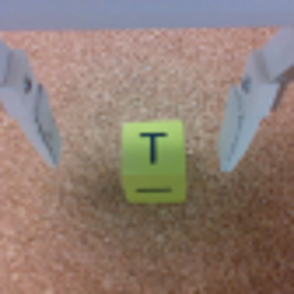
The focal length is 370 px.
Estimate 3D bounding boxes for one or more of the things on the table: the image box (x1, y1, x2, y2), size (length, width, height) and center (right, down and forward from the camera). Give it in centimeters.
- yellow-green letter cube: [122, 119, 186, 203], [3.6, 3.4, 3.5], [0.5, 1.0, 21.2] cm

